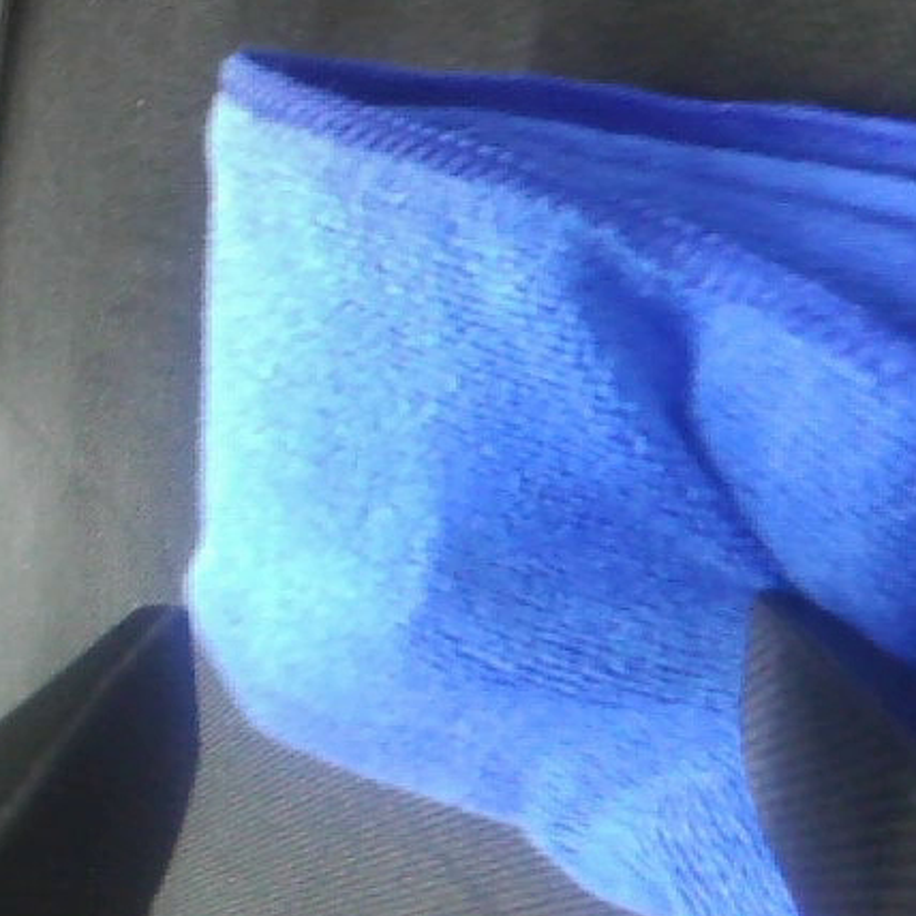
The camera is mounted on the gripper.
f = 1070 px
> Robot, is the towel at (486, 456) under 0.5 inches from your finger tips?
nope
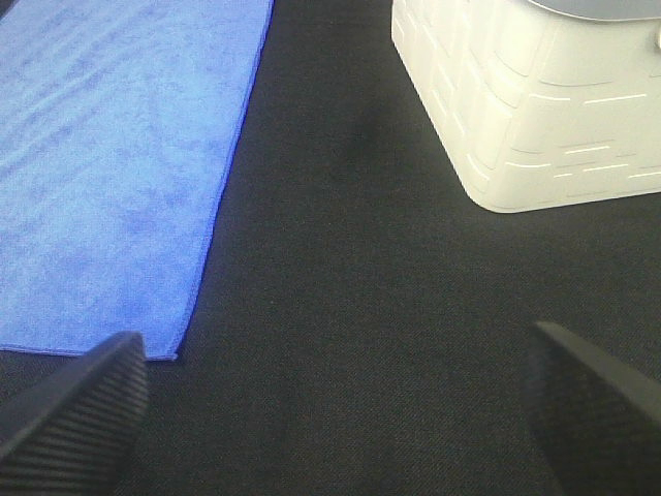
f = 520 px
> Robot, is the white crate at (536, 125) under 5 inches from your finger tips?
nope
